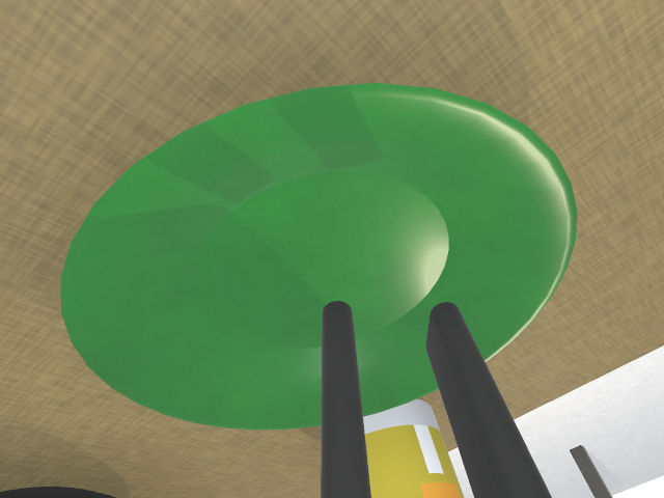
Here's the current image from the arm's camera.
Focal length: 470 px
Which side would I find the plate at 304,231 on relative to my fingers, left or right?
With the gripper as reference, the plate at 304,231 sits to the left.
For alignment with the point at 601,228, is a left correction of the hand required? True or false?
False.
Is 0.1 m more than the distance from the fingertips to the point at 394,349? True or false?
True.
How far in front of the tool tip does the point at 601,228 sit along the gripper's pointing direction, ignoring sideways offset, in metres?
Looking down the gripper's axis, the fingertips are behind the point at 601,228 by 0.047 m.
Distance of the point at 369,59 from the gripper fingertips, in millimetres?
The distance from the fingertips to the point at 369,59 is 74 mm.
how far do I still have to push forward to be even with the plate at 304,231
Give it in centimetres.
Projected onto the approach axis, the distance from the fingertips to the plate at 304,231 comes to 1.7 cm.
